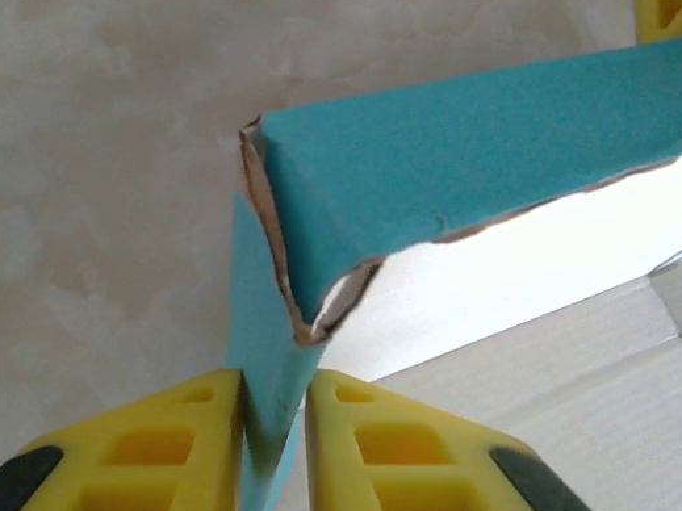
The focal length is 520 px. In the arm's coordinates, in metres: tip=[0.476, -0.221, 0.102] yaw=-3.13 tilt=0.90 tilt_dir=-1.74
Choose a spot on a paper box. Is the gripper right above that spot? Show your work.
Paper box: at (451, 163)
Spot straight below the gripper: (275, 395)
Error right in the picture ~ 0.010 m
Error up in the picture ~ 0.023 m
Picture right, in the arm's axes = (cos(yaw), sin(yaw)) = (cos(-3.13), sin(-3.13)) = (-1.000, -0.012)
Picture up, in the arm's axes = (-sin(yaw), cos(yaw)) = (0.012, -1.000)
Move = error right * picture right + error up * picture up = 0.010 * (-1.000, -0.012) + 0.023 * (0.012, -1.000) = (-0.010, -0.023) m
Target = tip + move = (0.476, -0.221) + (-0.010, -0.023) = (0.466, -0.244) m
Distance to move = sqrt((-0.010)**2 + (-0.023)**2) = 0.025 m
Lined up (within 0.02 m)? 0.025 >= 0.02, so no
